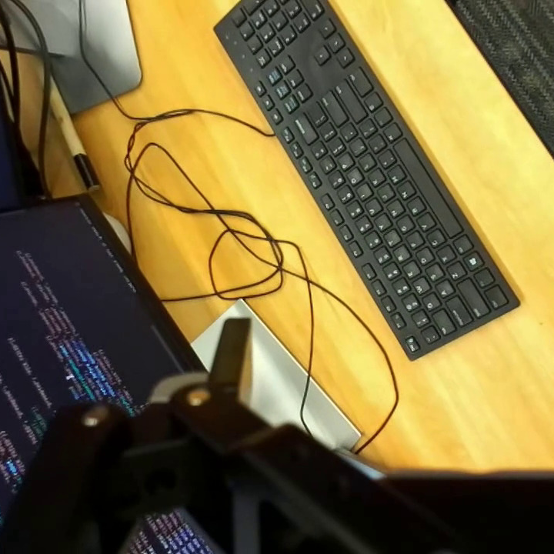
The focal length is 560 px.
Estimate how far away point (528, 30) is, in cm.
126.2
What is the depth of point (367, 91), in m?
0.605
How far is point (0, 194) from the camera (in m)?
0.594
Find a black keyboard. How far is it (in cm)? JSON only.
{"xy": [437, 285], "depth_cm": 58.3}
